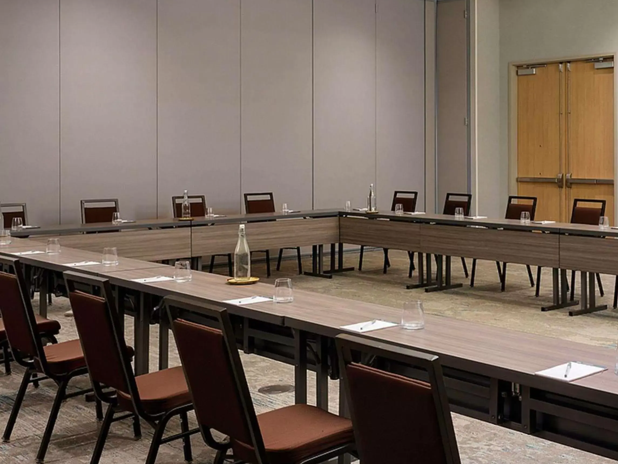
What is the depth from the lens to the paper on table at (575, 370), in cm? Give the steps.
Opposite edges: (536, 373), (605, 369)
Real size across the view ≈ 19.5 cm
Size in pixels = √((605 − 536)² + (373 − 369)²) = 69 px
Focal length ≈ 840 px
Depth = focal length × real size / size in pixels = 840 × 19.5 / 69 = 237.4 cm
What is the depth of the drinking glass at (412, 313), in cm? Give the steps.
Opposite edges: (412, 300), (412, 330)
Real size across the view ≈ 10.7 cm
Size in pixels = 330 − 300 = 30 px
Depth = focal length × real size / size in pixels = 840 × 10.7 / 30 = 299.6 cm
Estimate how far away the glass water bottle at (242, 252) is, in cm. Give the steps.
Opposite edges: (242, 223), (242, 281)
Real size across the view ≈ 27.6 cm
Size in pixels = 281 − 223 = 58 px
Depth = focal length × real size / size in pixels = 840 × 27.6 / 58 = 399.7 cm
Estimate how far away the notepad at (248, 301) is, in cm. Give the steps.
Opposite edges: (231, 303), (269, 297)
Real size across the view ≈ 16.3 cm
Size in pixels = √((269 − 231)² + (303 − 297)²) = 38 px
Depth = focal length × real size / size in pixels = 840 × 16.3 / 38 = 360.3 cm
